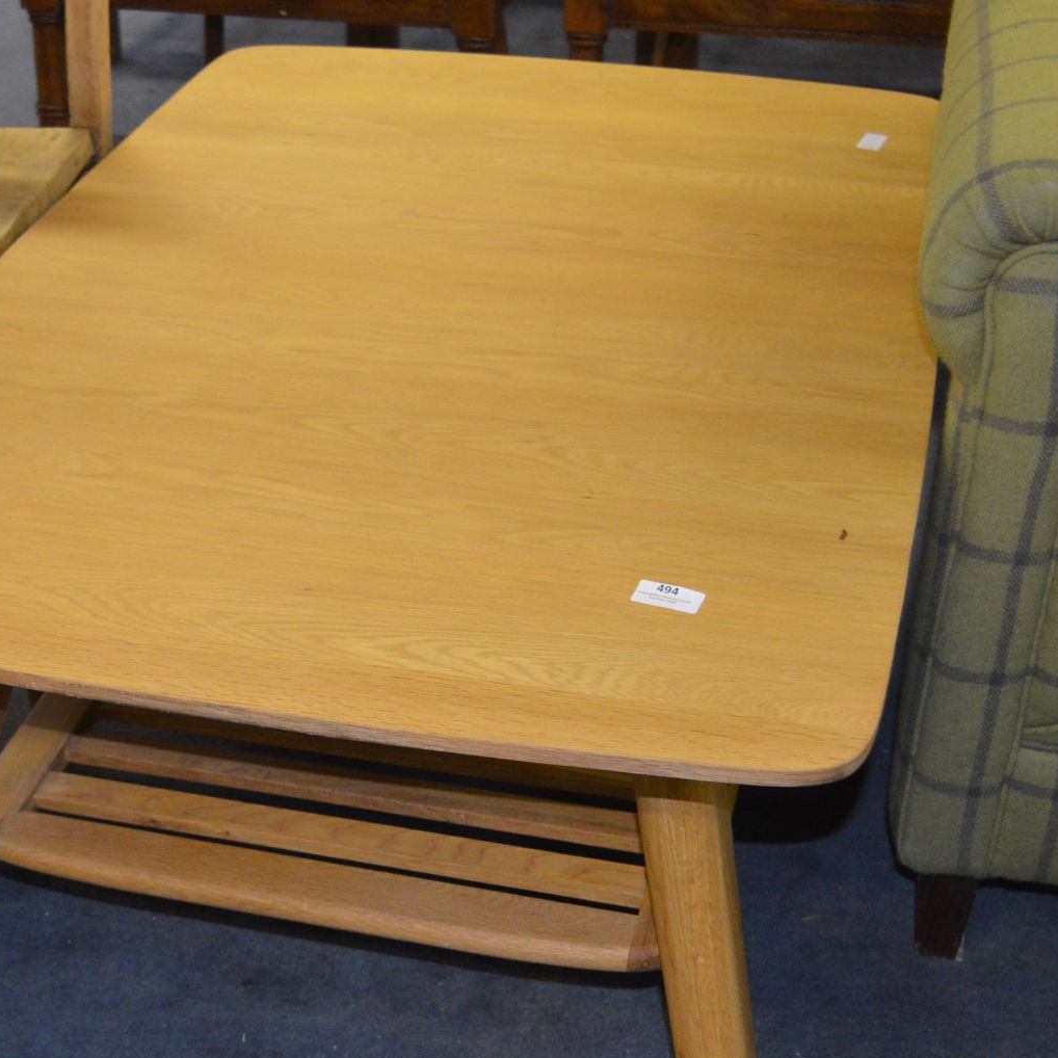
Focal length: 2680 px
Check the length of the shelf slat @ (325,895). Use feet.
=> About 1.4 feet.
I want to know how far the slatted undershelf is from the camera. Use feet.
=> About 5.8 feet.
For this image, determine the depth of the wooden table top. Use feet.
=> About 5.4 feet.
